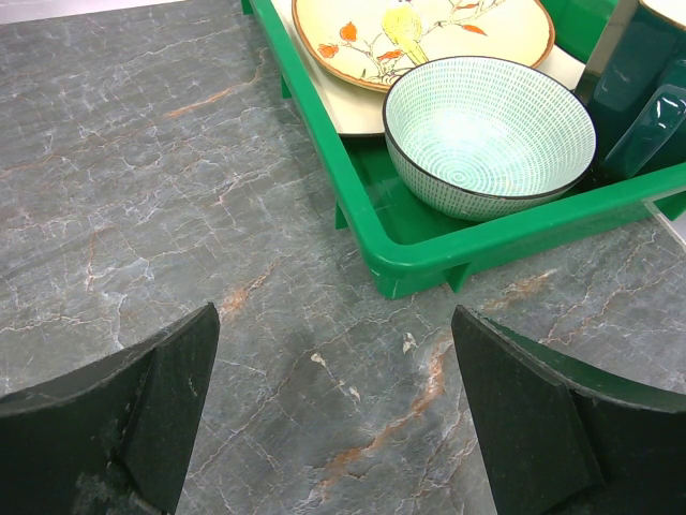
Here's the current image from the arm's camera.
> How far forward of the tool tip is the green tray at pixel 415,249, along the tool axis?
35 mm
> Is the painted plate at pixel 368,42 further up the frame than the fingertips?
yes
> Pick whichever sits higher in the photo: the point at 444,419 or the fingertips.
the fingertips
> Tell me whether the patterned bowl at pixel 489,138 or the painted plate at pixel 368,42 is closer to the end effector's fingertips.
the patterned bowl
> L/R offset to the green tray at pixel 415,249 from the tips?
right by 33 mm
